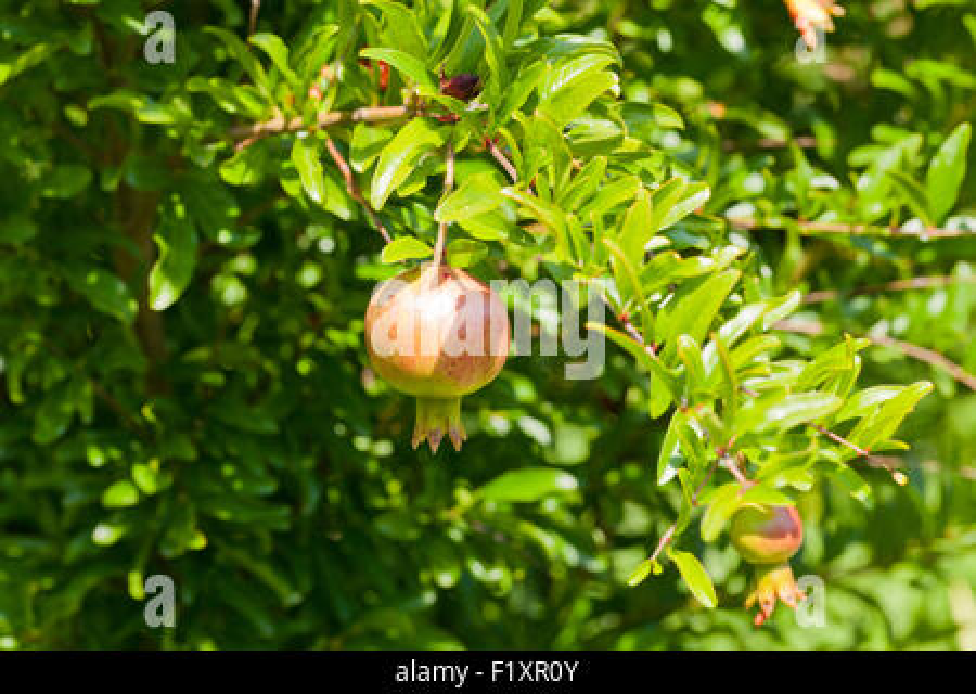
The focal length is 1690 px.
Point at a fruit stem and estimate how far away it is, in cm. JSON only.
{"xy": [447, 189], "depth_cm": 72.8}
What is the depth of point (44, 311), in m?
1.074
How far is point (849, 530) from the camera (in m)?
1.349
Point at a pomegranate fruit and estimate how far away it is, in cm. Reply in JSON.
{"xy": [437, 343], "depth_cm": 71.8}
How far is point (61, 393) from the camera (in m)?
1.048
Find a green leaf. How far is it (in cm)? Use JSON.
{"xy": [786, 410], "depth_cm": 68.3}
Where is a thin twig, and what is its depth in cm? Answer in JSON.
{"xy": [844, 228], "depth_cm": 102.6}
